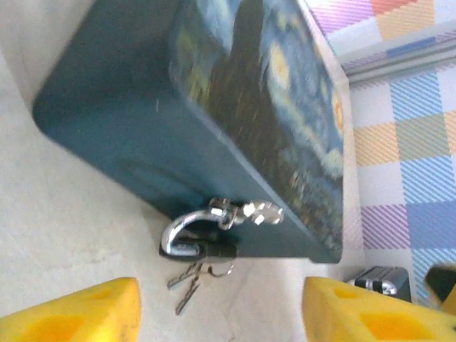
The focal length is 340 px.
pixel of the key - (187, 298)
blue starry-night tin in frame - Yes
